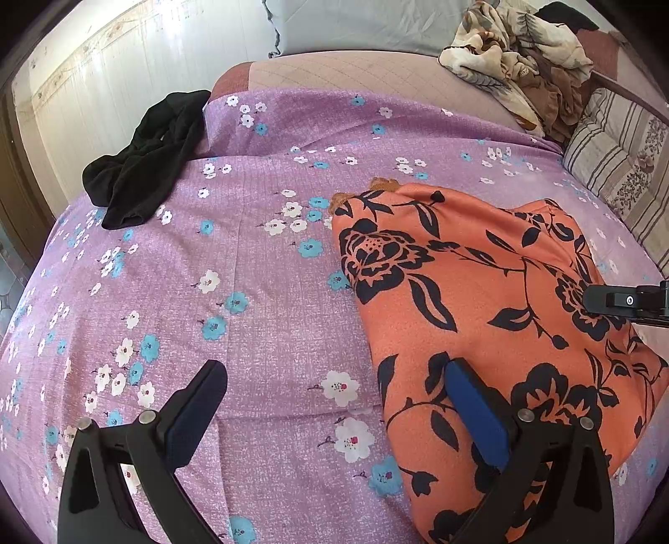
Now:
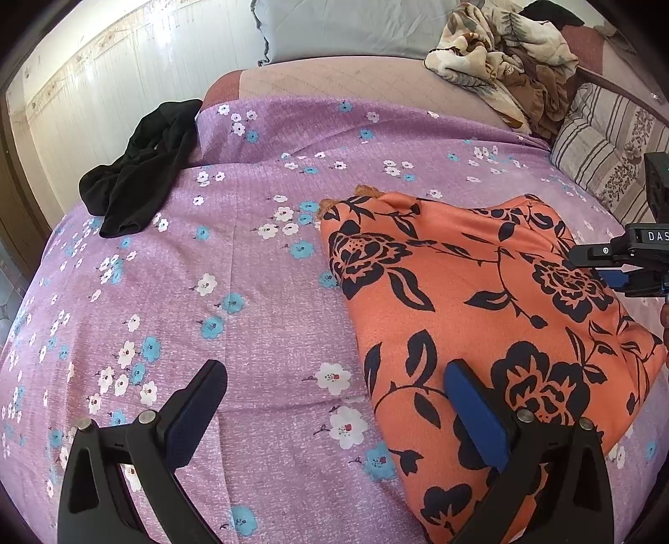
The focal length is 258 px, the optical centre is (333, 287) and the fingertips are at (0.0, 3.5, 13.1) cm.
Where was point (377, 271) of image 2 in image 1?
[396, 275]
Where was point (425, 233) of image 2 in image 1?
[448, 234]
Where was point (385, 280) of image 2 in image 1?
[405, 288]
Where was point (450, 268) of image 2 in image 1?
[474, 280]
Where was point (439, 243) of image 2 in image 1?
[463, 247]
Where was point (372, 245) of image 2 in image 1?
[391, 246]
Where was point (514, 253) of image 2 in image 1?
[538, 263]
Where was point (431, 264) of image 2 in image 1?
[454, 274]
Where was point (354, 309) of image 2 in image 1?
[368, 315]
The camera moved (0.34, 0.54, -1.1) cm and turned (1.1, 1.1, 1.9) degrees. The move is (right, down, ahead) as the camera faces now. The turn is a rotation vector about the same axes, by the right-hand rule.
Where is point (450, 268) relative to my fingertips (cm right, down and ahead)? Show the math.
In image 1: (474, 280)
Lens distortion: too large to triangulate
Depth by eye ≈ 14.0 cm
Right of the camera ≈ 6.9 cm
Down from the camera ≈ -1.1 cm
Offset = (right, down, depth) − fingertips = (6.9, -1.1, 14.0) − (0.0, 3.5, 13.1) = (6.9, -4.6, 0.9) cm
Would closing now pinch that exact spot? no
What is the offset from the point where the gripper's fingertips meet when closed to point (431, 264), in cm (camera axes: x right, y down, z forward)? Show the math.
In image 1: (454, 274)
Lens distortion: too large to triangulate
Depth by eye ≈ 14.5 cm
Right of the camera ≈ 5.8 cm
Down from the camera ≈ -1.4 cm
Offset = (right, down, depth) − fingertips = (5.8, -1.4, 14.5) − (0.0, 3.5, 13.1) = (5.8, -4.9, 1.4) cm
Would closing now pinch that exact spot? no
